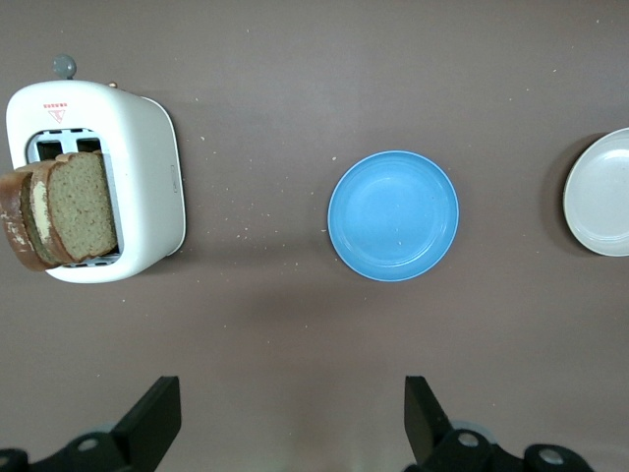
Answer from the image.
To push the toaster out of the shot without it ever being centred, should the camera turn left or right?
right
Moving sideways at a steady speed, the toaster would exit the picture quickest by heading which way, left or right?
left
